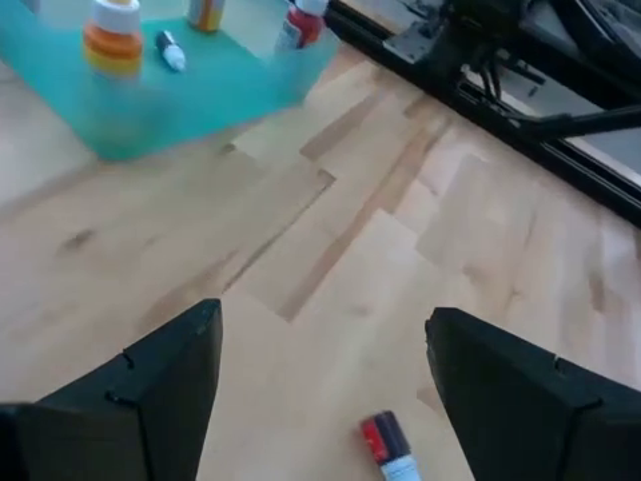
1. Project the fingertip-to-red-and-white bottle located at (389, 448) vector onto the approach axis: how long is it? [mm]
Looking down the gripper's axis, the fingertips are behind the red-and-white bottle located at (389, 448) by 79 millimetres.
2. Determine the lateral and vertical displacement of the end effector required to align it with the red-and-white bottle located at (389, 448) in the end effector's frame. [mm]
To point right at the red-and-white bottle located at (389, 448), I need to shift 42 millimetres to the right and 121 millimetres down.
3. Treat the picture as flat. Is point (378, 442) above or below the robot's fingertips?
In the picture, point (378, 442) is below the robot's fingertips.
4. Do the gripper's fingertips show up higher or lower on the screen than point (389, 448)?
The gripper's fingertips are higher in the 2D image.
